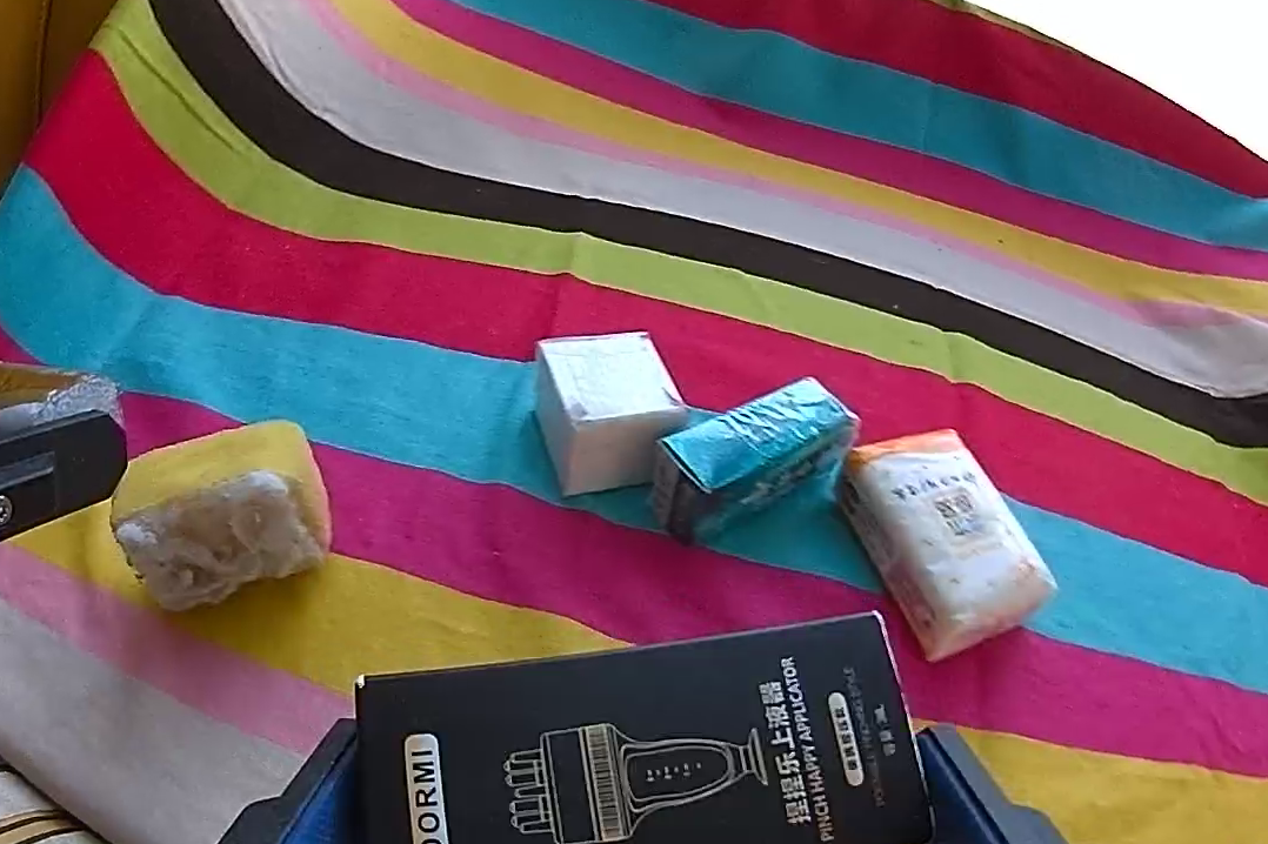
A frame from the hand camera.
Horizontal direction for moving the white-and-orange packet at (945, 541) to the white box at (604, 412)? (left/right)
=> Left.
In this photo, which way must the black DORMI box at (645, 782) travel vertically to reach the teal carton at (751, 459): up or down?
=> Up.
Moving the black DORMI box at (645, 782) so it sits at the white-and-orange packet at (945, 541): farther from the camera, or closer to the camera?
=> Farther.
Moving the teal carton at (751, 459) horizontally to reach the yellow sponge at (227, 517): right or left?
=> Left.
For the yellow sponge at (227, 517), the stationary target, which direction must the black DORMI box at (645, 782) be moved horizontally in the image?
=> Left.
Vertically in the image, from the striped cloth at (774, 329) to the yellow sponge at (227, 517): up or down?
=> Down.
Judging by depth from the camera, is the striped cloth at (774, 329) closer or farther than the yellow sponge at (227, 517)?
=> Farther.
